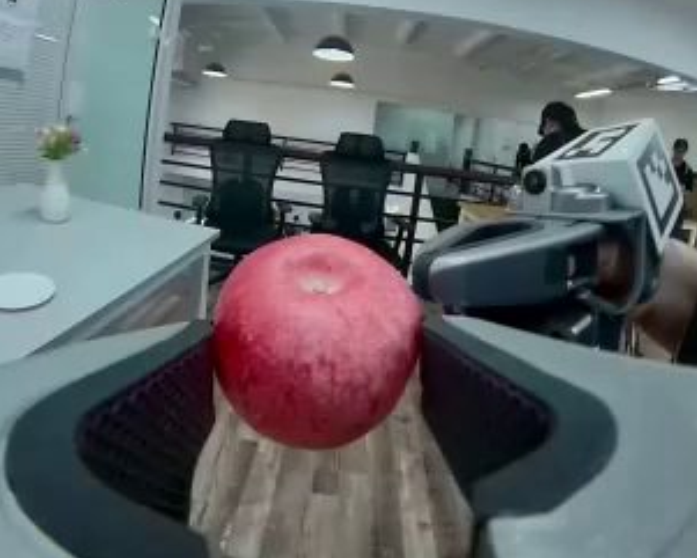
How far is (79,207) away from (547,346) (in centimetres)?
152.9

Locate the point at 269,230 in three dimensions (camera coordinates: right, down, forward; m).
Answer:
(-0.548, -0.322, 2.405)

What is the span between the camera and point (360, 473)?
142.2cm

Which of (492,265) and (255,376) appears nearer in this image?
(255,376)

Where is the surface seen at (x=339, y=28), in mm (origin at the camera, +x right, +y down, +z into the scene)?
(-97, -3192, 3715)

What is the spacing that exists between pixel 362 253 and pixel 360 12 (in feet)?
9.340

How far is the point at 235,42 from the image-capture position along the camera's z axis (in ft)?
11.970

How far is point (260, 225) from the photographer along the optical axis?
2.463 m

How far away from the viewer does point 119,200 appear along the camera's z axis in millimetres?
2276

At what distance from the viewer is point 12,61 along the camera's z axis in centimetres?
93.3

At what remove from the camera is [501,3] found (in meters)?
2.014

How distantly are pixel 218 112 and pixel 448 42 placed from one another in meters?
3.199

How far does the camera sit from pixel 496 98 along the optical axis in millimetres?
4080

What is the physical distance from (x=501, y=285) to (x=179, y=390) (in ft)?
0.459

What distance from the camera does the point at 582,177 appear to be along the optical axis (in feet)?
0.633

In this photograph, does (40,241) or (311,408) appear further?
(40,241)

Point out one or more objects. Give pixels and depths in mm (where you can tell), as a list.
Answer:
- small white plate [15,295]
- red apple [316,341]: 89 mm

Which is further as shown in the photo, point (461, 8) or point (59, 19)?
point (461, 8)
